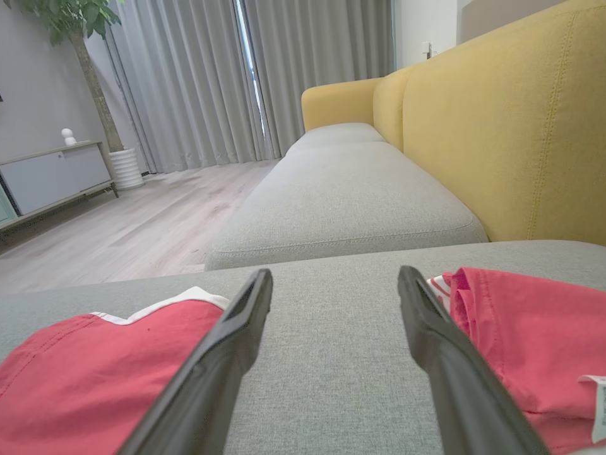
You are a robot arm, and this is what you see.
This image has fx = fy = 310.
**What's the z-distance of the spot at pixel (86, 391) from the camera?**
19.9 cm

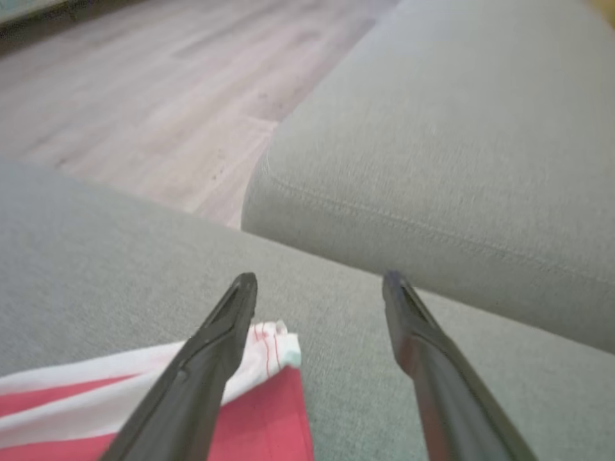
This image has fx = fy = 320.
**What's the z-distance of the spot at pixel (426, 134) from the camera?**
36.5 cm

